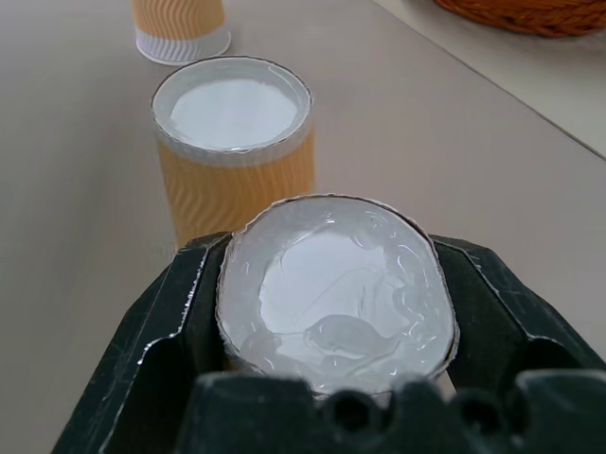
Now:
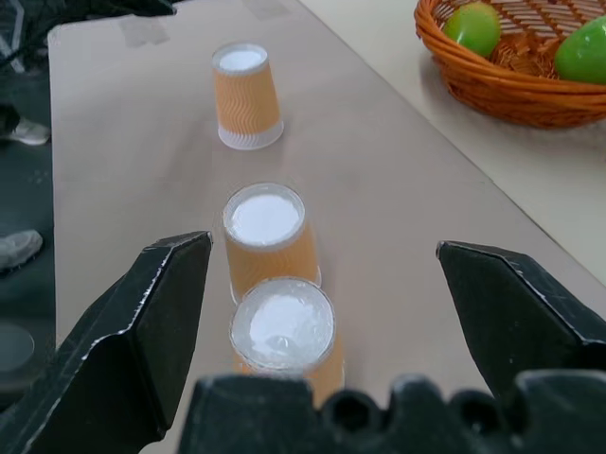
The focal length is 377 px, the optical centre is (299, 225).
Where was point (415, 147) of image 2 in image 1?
[407, 58]
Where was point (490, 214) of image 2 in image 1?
[519, 131]
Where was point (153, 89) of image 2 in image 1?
out of view
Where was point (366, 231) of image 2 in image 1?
[369, 160]
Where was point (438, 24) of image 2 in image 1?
out of view
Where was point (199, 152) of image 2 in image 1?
[109, 70]
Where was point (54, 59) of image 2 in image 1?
out of view
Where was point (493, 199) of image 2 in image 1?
[517, 114]
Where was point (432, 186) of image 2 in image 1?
[440, 102]
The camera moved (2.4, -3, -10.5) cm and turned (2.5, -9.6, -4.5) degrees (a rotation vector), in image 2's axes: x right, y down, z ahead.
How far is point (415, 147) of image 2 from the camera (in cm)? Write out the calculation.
Match in image 1: (407, 58)
Lens distortion: small
Corrected for the turn = (407, 58) rotated by (-2.5, 9.6, 4.5) degrees = (490, 79)
Parallax in x = 490 − 415 = 75 px
Pixels from centre = 490 − 299 = 191 px
Depth = (focal length × move right − pixels from centre × move ahead) / parallax = (377 × 2.4 − 191 × (-10.5)) / 75 = (904.8 − (-2005.5)) / 75 = 2910.3 / 75 = 38.8 cm
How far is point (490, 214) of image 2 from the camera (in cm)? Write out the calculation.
Match in image 1: (519, 131)
Lens distortion: small
Corrected for the turn = (519, 131) rotated by (-2.5, 9.6, 4.5) degrees = (618, 160)
Parallax in x = 618 − 490 = 128 px
Pixels from centre = 618 − 299 = 319 px
Depth = (focal length × move right − pixels from centre × move ahead) / parallax = (377 × 2.4 − 319 × (-10.5)) / 128 = (904.8 − (-3349.5)) / 128 = 4254.3 / 128 = 33.2 cm
